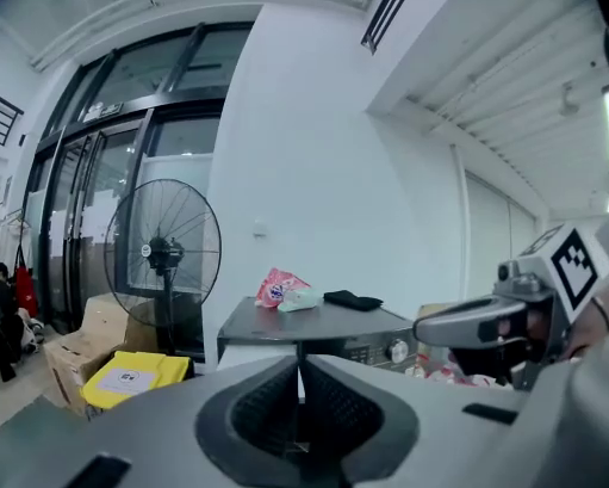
range to the point at 330,222	1.27 m
camera-to-point at 409,168 distance	1.45 m
measured depth of the point at 455,233	1.50 m
the point at 292,259 camera distance	1.20 m
